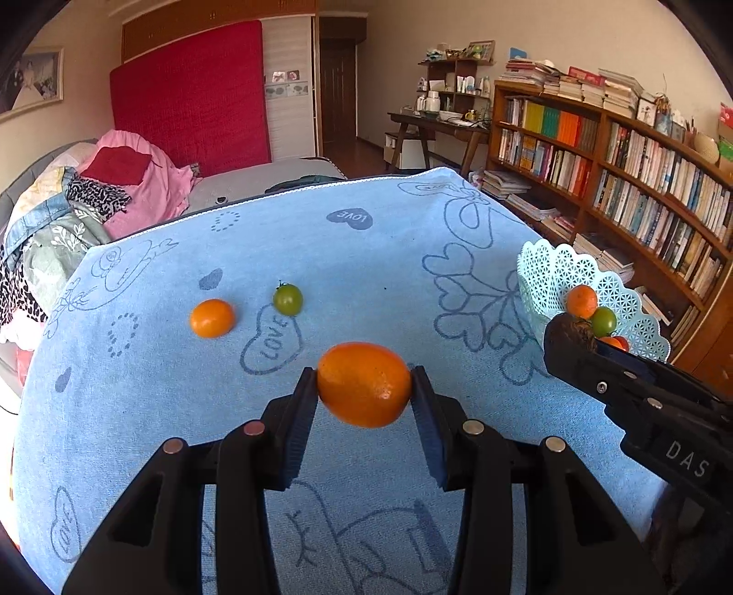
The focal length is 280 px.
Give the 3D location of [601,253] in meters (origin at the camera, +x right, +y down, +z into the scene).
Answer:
(1.161, -0.237, 0.995)

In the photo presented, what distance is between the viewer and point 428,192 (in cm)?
47.6

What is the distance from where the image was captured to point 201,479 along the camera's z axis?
61 mm

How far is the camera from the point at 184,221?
0.424 metres

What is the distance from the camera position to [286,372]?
222mm

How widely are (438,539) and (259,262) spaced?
331 mm

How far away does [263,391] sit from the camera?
20.7 centimetres

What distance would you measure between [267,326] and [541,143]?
1.758 metres

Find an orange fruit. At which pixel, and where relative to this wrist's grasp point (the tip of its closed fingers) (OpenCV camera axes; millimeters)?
(364,382), offset (1, -4, -24)

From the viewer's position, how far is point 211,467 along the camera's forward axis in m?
0.063

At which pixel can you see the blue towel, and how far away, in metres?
[367,256], 0.337 metres

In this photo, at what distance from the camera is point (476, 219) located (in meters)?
0.410

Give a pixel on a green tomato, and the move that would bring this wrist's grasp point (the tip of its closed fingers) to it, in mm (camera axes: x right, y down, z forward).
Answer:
(287, 299), offset (-70, -38, 123)

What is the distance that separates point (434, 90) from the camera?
1.830 m

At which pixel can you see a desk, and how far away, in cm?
(435,124), 171.2 cm

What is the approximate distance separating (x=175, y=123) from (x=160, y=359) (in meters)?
3.157

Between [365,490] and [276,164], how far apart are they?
7.467ft

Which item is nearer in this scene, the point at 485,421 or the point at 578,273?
the point at 485,421

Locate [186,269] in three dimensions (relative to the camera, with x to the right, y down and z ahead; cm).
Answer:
(-23.0, -4.3, 31.3)

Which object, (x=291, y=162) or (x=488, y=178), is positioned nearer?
(x=488, y=178)
